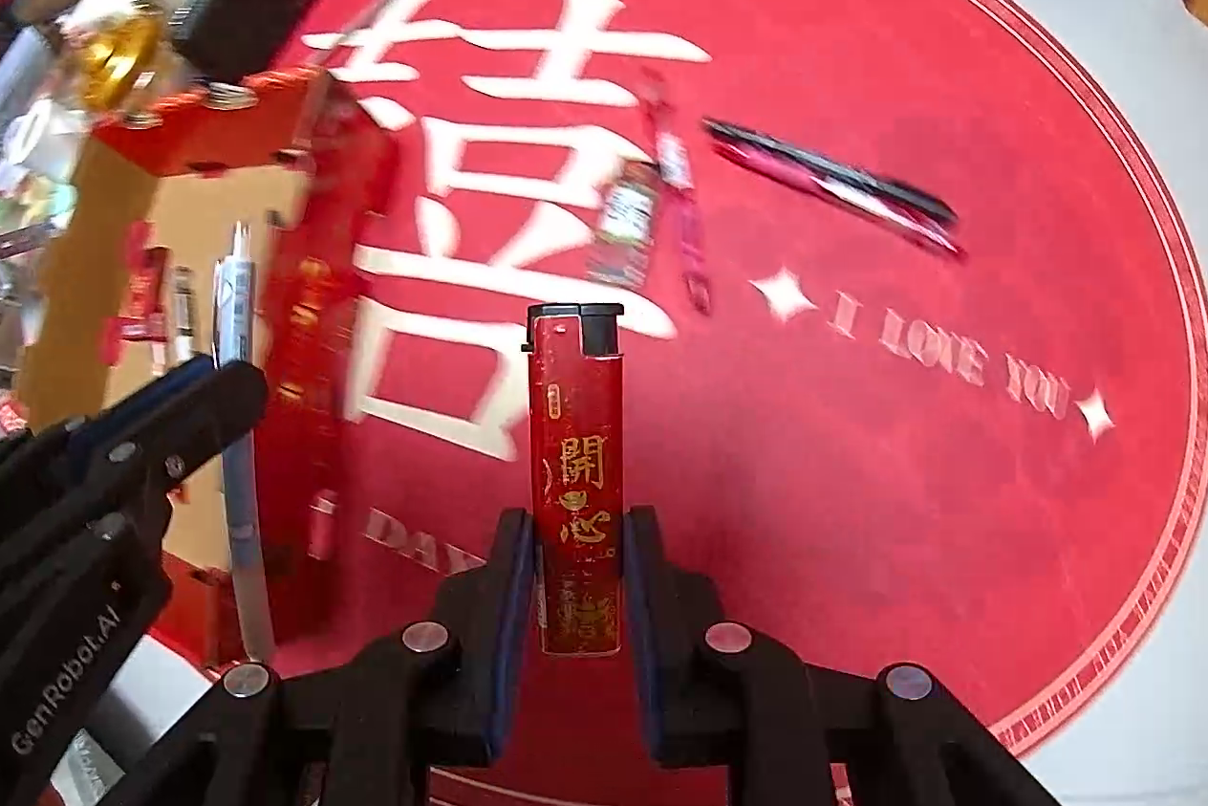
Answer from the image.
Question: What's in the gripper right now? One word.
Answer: Lighter

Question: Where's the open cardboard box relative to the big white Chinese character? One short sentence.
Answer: The box is to the left of the big white character.

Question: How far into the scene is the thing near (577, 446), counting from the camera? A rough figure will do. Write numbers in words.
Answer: Twelve centimetres

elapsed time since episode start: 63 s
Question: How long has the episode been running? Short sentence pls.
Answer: The episode has been running for 63 s.

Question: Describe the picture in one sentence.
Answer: A black gripper holds a red lighter with gold Chinese characters over a red mat with a large white character, with pens and an open red box nearby and another gripper arm at the left.

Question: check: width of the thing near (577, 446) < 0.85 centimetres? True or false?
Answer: False

